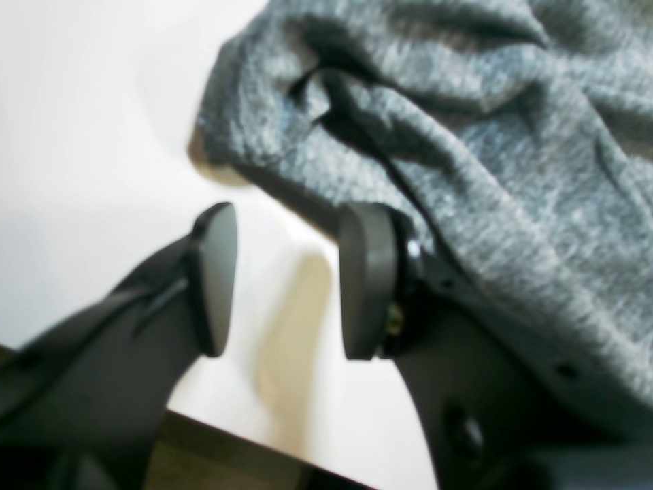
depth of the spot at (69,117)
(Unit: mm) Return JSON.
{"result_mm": 132}
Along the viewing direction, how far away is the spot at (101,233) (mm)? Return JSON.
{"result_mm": 132}
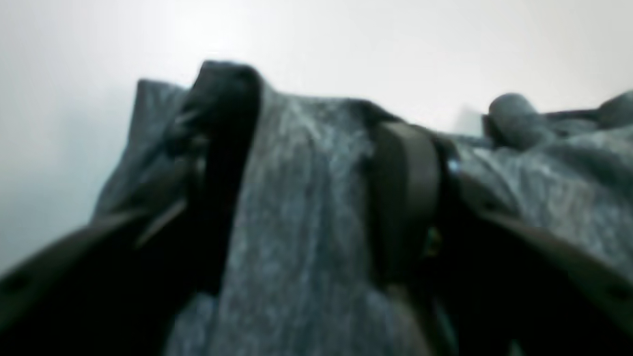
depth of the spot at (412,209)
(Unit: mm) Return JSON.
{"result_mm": 84}
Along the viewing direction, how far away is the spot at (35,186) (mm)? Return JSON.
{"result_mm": 104}
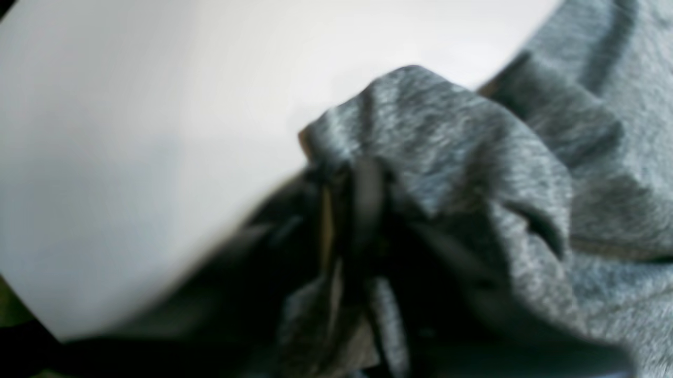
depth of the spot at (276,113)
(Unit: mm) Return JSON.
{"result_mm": 138}
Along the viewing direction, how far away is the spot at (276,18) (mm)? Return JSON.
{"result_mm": 144}
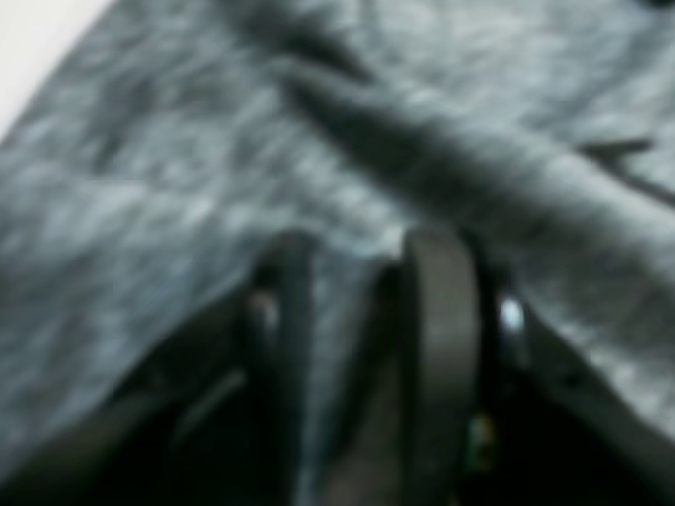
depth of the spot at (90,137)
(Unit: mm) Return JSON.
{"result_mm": 138}
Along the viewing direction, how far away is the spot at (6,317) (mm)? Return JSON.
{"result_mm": 118}
